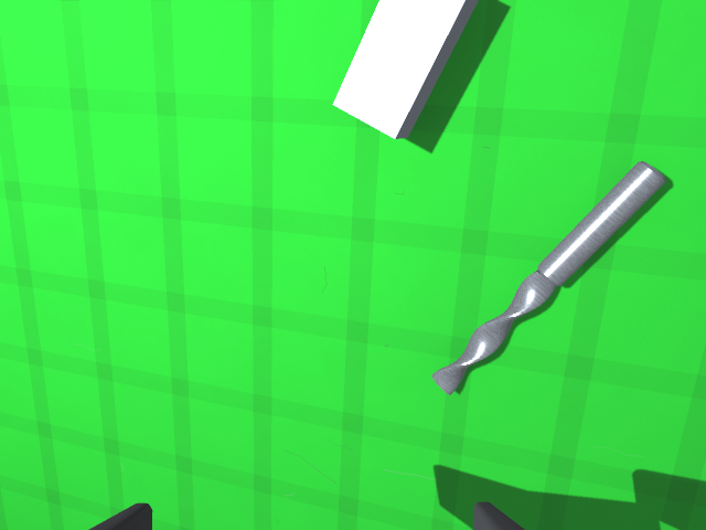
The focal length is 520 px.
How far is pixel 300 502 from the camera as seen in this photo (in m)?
0.265

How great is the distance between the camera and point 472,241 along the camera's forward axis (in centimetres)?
20.7

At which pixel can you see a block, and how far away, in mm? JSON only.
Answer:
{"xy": [402, 61], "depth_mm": 176}

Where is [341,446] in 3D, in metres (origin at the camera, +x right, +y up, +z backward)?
(-0.005, -0.087, -0.250)

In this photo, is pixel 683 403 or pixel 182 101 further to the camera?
pixel 182 101

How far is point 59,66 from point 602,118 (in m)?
0.235

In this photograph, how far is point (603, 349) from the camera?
0.202m

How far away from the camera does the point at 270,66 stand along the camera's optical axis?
0.213 meters

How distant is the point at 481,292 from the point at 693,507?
12.2 centimetres

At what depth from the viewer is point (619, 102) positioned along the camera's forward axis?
0.180 meters

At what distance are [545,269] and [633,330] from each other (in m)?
0.043

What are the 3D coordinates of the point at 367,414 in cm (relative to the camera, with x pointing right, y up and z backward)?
(0.7, -6.9, -24.1)

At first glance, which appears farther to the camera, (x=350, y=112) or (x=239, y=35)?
(x=239, y=35)

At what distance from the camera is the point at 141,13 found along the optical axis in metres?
0.224

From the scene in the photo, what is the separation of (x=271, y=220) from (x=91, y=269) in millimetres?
106

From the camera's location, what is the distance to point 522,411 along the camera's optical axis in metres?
0.218

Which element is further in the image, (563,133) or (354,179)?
(354,179)

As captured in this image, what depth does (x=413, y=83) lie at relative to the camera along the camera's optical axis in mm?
176
